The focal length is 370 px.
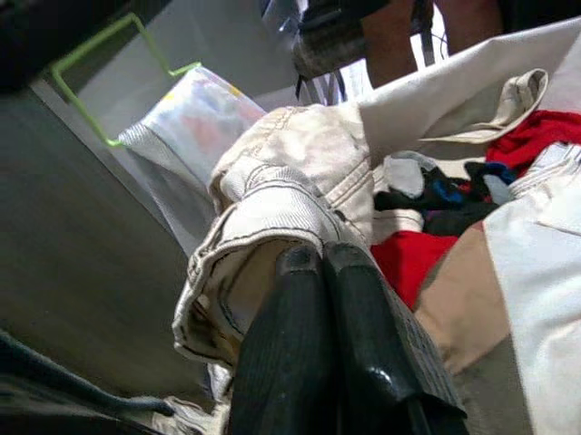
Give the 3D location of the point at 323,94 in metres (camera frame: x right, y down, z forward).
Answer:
(0.086, -0.399, 1.212)

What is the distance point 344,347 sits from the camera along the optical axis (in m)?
0.063

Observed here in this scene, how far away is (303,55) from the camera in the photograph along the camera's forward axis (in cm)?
105.4

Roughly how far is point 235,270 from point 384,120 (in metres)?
0.289

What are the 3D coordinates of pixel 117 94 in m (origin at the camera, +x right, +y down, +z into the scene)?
(-0.199, -0.136, 0.408)

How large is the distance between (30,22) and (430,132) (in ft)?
1.278

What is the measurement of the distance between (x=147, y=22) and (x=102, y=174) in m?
0.232

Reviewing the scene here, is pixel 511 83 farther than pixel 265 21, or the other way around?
pixel 265 21

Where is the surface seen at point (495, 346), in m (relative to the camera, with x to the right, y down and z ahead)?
(0.108, 0.071, 0.202)

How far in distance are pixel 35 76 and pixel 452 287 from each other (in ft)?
1.236

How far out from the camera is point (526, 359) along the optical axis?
19.3 cm

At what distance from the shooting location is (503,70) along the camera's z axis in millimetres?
359

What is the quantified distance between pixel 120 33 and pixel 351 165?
36.3 centimetres

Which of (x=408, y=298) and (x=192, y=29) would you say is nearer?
(x=408, y=298)

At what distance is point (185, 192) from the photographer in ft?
1.311

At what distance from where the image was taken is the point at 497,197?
0.994ft

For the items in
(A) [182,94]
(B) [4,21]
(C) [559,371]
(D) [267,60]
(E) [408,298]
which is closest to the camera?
(C) [559,371]

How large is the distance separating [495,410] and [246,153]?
0.199 m

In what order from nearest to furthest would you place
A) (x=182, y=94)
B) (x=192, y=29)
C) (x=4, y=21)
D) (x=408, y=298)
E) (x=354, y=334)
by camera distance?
1. (x=354, y=334)
2. (x=408, y=298)
3. (x=4, y=21)
4. (x=182, y=94)
5. (x=192, y=29)

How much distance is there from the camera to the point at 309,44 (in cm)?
104.2

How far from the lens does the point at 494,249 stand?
0.228m

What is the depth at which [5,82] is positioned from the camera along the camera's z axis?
302mm
